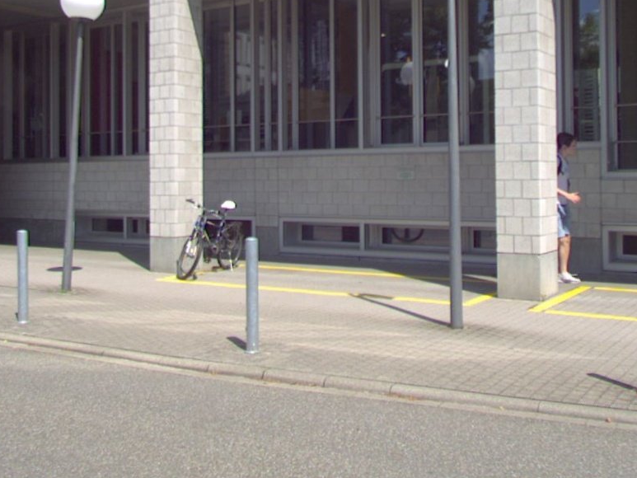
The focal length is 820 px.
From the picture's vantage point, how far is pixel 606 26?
11.1 meters

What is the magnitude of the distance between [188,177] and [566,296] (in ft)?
18.3

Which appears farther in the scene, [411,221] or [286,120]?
[286,120]

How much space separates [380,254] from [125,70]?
835 centimetres

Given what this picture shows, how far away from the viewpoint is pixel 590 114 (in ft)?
39.2

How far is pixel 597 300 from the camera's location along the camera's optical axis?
9.33m

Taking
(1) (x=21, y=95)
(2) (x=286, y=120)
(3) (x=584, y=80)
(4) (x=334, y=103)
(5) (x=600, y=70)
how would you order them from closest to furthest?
(5) (x=600, y=70), (3) (x=584, y=80), (4) (x=334, y=103), (2) (x=286, y=120), (1) (x=21, y=95)

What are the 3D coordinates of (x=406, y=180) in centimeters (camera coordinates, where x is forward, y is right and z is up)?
(1278, 137, 88)

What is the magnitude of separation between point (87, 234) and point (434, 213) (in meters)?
8.20

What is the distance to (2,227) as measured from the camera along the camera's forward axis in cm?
1822

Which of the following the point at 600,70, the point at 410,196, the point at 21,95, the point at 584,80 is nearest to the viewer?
the point at 600,70

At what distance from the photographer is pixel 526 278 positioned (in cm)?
917

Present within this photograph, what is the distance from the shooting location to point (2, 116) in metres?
18.0

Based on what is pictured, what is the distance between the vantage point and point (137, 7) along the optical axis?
50.4 ft

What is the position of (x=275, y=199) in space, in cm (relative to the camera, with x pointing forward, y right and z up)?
(1410, -74, 67)

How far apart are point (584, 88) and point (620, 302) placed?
398 centimetres

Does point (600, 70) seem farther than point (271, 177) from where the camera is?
No

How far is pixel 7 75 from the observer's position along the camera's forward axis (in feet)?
59.2

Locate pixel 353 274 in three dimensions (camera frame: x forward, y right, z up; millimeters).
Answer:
(12397, 516, -488)

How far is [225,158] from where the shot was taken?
14.7 meters

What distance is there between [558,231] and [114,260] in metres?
8.34

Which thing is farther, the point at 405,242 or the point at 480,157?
the point at 405,242

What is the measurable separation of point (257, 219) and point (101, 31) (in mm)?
5887
